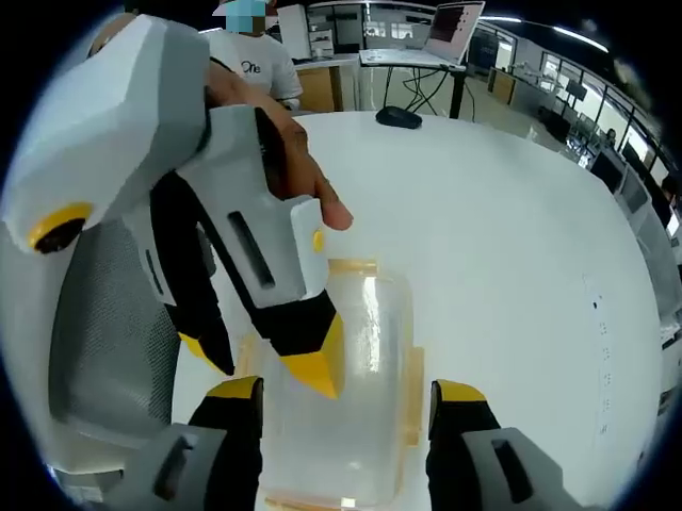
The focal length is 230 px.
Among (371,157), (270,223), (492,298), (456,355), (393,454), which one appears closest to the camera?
(270,223)

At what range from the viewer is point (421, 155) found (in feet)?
1.107

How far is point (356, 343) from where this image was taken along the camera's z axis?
0.665ft

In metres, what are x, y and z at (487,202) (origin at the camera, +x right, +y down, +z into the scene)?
(0.219, -0.103, 0.276)

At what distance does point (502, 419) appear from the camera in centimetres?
14.4

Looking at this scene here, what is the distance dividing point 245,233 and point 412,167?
0.330 meters

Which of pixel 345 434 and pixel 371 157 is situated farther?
pixel 371 157

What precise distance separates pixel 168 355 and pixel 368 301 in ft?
0.855

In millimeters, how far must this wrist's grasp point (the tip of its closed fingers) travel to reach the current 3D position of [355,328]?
82

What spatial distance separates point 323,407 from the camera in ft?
0.578

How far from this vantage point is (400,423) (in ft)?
0.533

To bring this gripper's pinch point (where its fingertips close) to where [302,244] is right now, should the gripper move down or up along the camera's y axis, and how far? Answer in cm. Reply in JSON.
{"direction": "up", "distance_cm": 6.4}

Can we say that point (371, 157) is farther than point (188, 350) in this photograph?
Yes

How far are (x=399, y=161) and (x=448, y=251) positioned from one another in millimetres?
185

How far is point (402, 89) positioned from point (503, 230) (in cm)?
268.3

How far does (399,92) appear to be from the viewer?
1.932 m

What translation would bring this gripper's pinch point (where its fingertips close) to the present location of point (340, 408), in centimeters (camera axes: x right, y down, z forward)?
(-1.3, 6.7, 4.7)

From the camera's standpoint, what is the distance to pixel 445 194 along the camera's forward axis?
0.942ft

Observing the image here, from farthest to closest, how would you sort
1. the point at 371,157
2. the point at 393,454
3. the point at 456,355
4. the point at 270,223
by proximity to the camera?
the point at 371,157, the point at 456,355, the point at 393,454, the point at 270,223

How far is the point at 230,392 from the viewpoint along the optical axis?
0.260ft

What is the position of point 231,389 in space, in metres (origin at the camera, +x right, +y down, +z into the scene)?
(-0.049, 0.053, 0.082)

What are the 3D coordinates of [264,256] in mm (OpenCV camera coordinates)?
(-24, -5, 66)

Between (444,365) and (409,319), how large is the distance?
5.8cm

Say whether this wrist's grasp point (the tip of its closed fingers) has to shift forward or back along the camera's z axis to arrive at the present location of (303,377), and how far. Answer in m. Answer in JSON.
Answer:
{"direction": "back", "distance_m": 0.036}

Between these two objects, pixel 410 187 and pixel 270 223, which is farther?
pixel 410 187

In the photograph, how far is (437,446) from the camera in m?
0.059

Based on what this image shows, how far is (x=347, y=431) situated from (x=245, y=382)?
0.126m
